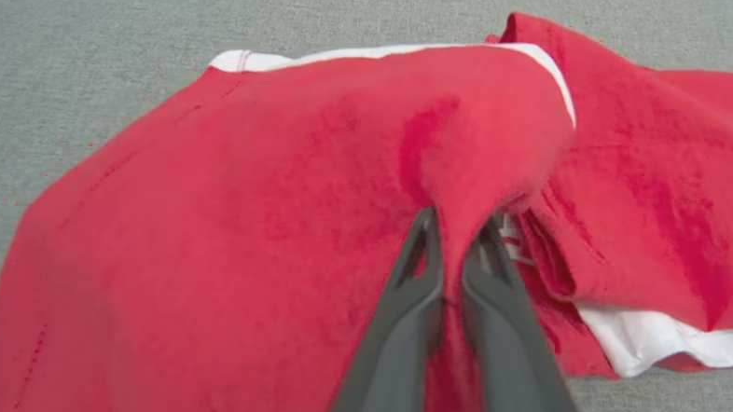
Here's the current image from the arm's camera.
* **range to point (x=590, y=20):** 268 millimetres
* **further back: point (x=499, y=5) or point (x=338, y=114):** Point (x=499, y=5)
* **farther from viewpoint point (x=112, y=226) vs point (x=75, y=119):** Point (x=75, y=119)
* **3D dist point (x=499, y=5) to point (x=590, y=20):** 59 millimetres
